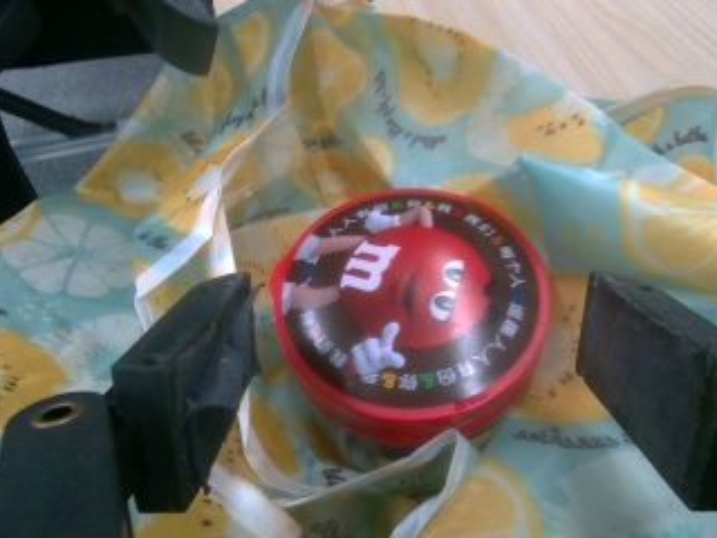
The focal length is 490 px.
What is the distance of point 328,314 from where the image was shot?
10.7 cm

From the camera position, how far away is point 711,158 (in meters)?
0.157

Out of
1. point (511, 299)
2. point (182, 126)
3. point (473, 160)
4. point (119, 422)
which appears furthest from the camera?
point (182, 126)

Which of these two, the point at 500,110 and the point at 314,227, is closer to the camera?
the point at 314,227

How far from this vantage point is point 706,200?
10.9cm

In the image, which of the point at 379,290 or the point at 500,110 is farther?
the point at 500,110

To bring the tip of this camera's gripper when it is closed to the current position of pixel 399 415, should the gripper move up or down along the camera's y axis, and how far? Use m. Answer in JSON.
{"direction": "down", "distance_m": 0.022}

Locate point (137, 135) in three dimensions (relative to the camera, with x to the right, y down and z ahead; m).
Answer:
(-0.080, -0.048, 0.178)

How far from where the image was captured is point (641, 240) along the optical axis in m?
0.111

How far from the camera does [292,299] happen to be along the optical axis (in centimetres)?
11.2

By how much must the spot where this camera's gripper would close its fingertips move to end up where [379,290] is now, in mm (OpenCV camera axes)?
(-8, -2, -4)

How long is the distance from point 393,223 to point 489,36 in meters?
0.237

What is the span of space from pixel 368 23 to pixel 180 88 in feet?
0.236

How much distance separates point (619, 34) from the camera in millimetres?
291

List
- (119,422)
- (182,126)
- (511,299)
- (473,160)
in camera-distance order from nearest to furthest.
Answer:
1. (119,422)
2. (511,299)
3. (473,160)
4. (182,126)

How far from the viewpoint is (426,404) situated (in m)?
0.095

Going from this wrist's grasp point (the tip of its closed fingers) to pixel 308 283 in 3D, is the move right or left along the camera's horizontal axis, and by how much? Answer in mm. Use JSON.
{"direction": "left", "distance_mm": 24}

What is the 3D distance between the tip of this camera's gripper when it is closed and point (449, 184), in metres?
0.054

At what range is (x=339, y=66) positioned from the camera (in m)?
0.183

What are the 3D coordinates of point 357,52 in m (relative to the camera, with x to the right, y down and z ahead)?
(0.000, -0.080, 0.181)

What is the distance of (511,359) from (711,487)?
0.039 meters

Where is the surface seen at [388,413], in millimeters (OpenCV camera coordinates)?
(6, 28, 95)

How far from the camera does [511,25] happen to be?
0.307 meters

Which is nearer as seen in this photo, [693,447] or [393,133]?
[693,447]

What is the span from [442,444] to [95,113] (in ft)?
4.864

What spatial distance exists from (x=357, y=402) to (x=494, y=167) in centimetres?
8.8

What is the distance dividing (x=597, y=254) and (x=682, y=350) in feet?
0.179
